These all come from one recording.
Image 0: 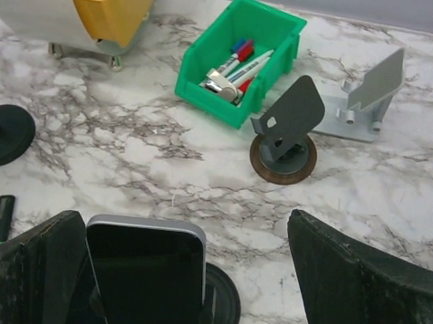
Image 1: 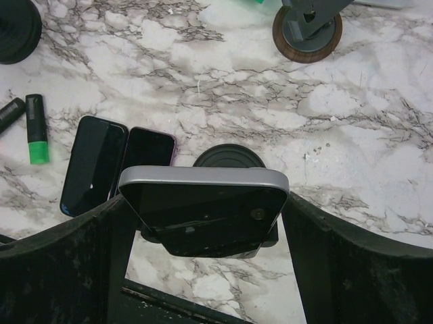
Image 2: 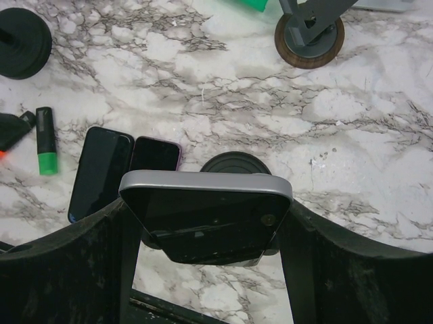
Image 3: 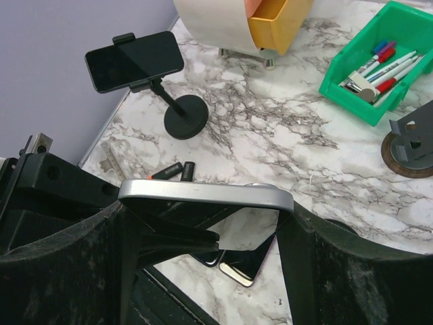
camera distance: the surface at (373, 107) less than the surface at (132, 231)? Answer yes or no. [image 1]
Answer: no
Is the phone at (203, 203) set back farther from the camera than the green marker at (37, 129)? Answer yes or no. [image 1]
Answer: no
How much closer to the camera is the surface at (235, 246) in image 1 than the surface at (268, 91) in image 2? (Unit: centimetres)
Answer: 20
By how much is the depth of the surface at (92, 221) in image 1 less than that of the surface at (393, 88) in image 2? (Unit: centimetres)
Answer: 25
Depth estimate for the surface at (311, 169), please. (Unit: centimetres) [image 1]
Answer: 37
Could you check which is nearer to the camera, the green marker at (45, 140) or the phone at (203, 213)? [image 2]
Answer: phone
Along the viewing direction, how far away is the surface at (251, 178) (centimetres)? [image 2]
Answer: 10
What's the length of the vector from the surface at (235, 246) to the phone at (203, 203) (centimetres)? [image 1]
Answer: 7
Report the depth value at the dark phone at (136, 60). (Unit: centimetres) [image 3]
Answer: 42
